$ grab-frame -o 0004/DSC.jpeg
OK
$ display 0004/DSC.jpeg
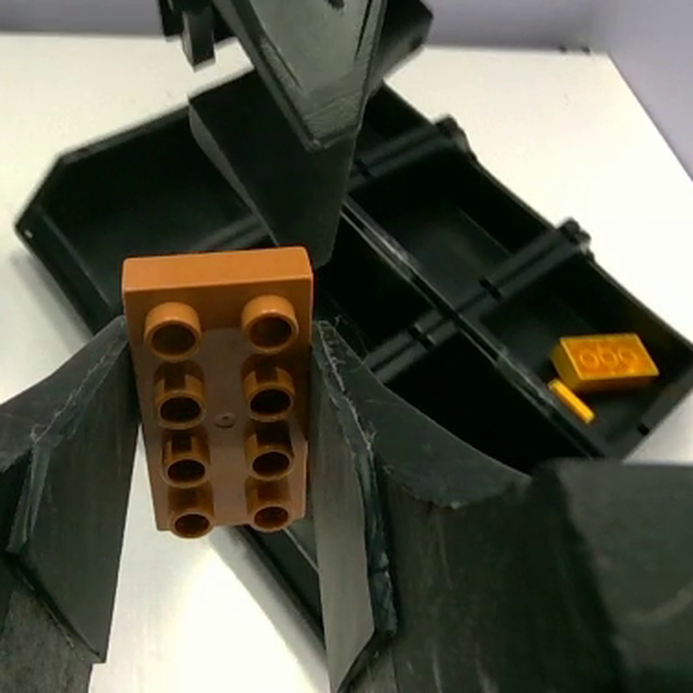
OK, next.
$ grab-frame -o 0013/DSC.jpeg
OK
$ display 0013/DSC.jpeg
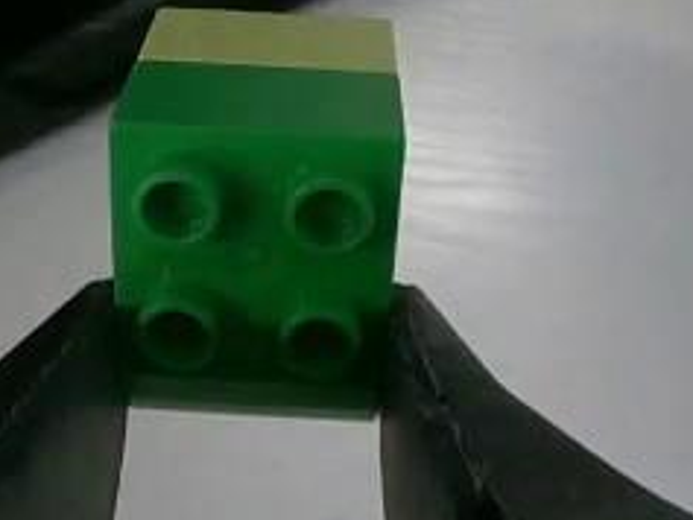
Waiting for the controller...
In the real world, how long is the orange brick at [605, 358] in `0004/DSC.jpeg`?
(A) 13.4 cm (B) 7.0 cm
B
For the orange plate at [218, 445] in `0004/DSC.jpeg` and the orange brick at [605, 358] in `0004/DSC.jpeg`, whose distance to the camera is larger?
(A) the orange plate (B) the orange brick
B
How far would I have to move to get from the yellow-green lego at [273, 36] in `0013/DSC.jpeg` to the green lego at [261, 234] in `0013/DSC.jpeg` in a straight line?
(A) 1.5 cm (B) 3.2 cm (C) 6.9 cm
B
